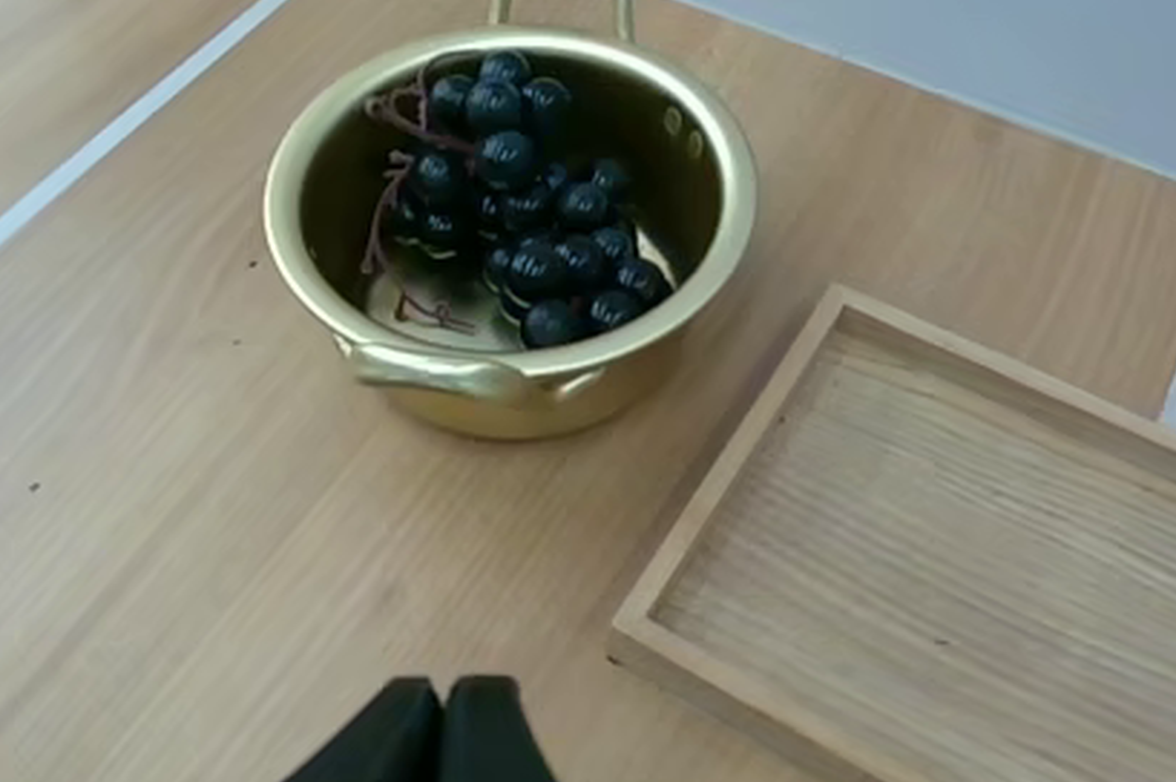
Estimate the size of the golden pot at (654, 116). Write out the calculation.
Real span ≈ 16.0 cm
Edges: (397, 49), (649, 389)
Span in the image = √((649 - 397)² + (389 - 49)²) = 423 px
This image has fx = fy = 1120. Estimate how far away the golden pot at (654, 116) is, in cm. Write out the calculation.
Distance = focal length × real span / span in the image = 1120 × 16.0 / 423 = 42.4 cm
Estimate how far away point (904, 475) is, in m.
0.381
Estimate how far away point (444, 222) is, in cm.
42.1
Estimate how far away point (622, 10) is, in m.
0.417
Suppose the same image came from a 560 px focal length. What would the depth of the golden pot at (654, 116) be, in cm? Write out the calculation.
Distance = focal length × real span / span in the image = 560 × 16.0 / 423 = 21.2 cm
